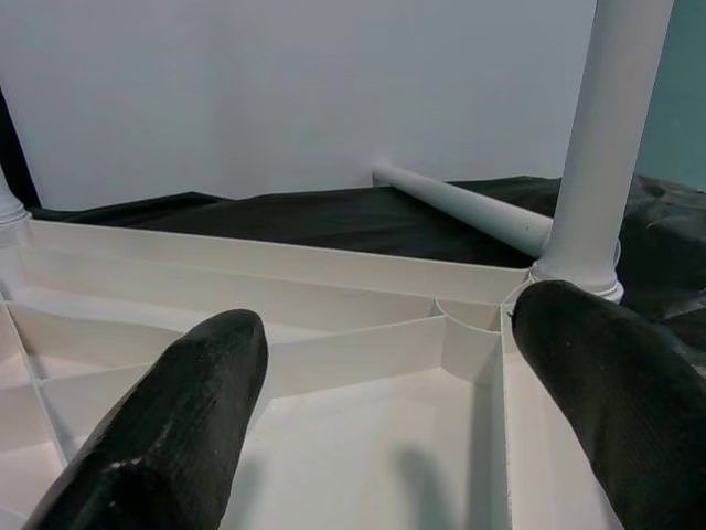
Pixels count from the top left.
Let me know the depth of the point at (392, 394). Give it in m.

Approx. 0.233 meters

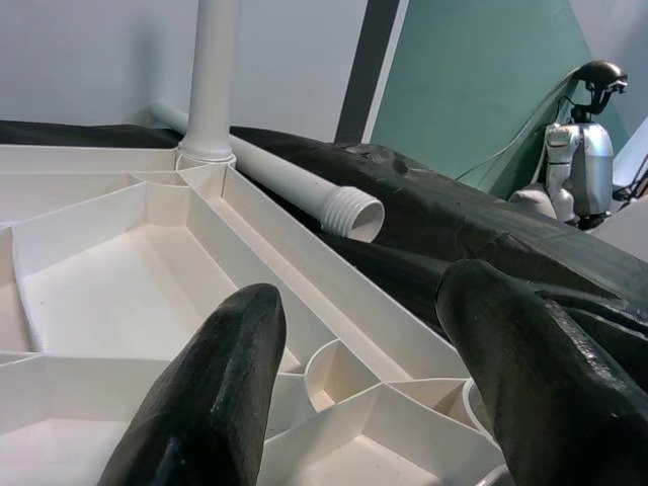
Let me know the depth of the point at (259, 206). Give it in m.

Approx. 0.361 meters

